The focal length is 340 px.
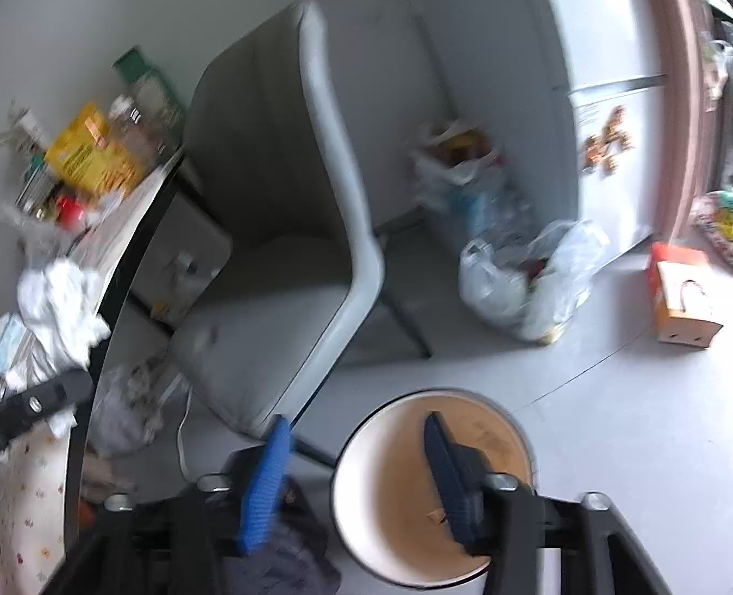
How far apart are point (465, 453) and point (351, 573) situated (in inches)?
31.71

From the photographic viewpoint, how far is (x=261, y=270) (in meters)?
0.684

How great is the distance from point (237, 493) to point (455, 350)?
864mm

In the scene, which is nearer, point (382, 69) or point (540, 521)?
point (540, 521)

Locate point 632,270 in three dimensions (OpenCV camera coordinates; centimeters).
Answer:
(83.2, -11.1, 79.9)

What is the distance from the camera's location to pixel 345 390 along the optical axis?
0.926m

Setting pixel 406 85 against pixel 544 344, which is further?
pixel 406 85

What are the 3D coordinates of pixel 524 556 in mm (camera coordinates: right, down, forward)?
(31, 48, 44)

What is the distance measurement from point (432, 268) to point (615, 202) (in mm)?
632

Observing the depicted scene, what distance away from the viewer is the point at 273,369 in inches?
19.16

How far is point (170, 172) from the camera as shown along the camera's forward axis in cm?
56.1

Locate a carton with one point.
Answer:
(683, 298)

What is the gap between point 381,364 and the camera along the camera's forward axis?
93.8 cm

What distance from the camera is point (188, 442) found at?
100.8 centimetres

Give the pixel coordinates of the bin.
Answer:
(428, 491)

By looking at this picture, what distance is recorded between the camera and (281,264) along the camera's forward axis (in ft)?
2.187

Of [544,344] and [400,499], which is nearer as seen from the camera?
[400,499]

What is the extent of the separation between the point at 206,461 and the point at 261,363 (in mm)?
713

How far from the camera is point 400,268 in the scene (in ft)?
3.761
